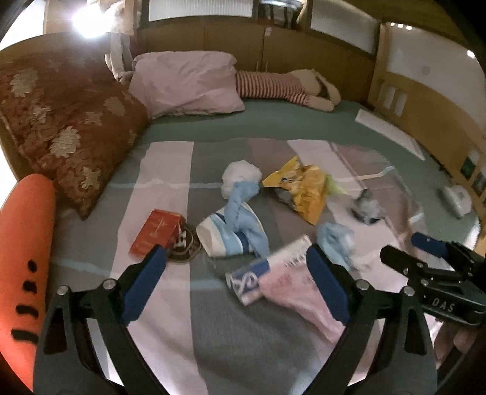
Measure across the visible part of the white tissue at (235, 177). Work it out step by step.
Real size ≈ 6.9 cm
Edge pixels: (222, 184), (256, 167)
Size in pixels = √((256 − 222)² + (184 − 167)²) = 38 px
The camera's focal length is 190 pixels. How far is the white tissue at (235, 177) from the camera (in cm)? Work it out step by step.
Depth = focal length × real size / size in pixels = 190 × 6.9 / 38 = 34.5 cm
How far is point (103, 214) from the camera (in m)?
0.298
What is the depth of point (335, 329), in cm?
15.9
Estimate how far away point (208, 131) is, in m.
0.554
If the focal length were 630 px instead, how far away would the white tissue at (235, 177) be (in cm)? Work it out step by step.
Depth = focal length × real size / size in pixels = 630 × 6.9 / 38 = 114.4 cm
